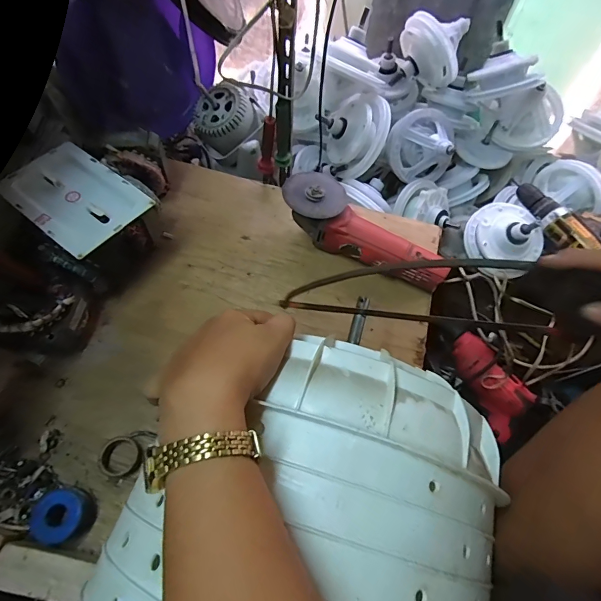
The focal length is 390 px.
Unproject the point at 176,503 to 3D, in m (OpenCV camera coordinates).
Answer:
(-0.060, 0.098, 0.191)

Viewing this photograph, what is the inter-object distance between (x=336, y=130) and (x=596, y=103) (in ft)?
2.014

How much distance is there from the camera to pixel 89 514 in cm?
46.6

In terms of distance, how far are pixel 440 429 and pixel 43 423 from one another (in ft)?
1.632

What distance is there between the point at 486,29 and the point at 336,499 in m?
0.960

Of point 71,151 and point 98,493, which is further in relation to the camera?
point 71,151

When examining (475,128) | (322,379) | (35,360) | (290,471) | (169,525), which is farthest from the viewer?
(475,128)

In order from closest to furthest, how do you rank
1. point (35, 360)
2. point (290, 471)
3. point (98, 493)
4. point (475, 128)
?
point (290, 471), point (98, 493), point (35, 360), point (475, 128)

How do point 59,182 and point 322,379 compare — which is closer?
point 322,379

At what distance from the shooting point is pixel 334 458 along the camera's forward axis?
9.19 inches

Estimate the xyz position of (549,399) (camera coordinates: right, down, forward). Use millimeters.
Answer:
(503, 199, 784)

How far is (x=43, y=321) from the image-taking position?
0.497 meters

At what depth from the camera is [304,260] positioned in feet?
2.133

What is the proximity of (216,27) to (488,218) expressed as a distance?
559 millimetres

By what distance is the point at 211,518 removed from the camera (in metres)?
0.181

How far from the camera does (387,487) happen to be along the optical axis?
23.0cm

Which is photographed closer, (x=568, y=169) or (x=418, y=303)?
(x=418, y=303)

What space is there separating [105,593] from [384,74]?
2.959 feet

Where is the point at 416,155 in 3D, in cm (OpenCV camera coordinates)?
(23.5, -29.4, 78.1)

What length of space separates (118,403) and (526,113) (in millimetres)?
937

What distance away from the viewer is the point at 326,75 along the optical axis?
2.457ft

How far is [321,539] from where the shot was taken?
0.214m

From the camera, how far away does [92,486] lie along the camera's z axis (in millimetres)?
487
